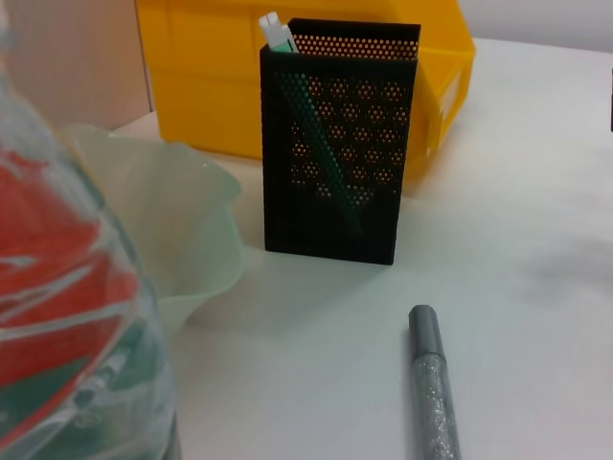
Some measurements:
- I want to know how far the pen holder seen at x=334, y=143 is from the camera. Measure in m.
= 0.285
- Give me the direct distance from the pen holder seen at x=334, y=143 to the yellow bin seen at x=211, y=68. Measure in m.
= 0.151
- Camera distance of the yellow bin seen at x=211, y=68, in m?
= 0.396
- What's the z-distance of pixel x=367, y=129 from the camera, in m?
= 0.278
- What's the depth of pixel x=251, y=108 in this frame, in m?
= 0.402
- Find the distance between pixel x=102, y=439 and the camera. Measure in m.
= 0.100
- Pixel x=143, y=142 nearer to the lens than pixel x=378, y=439? (yes/no)
= no
- Of the two, pixel x=25, y=57 and pixel x=328, y=184, which is closest to the camera?
= pixel x=328, y=184
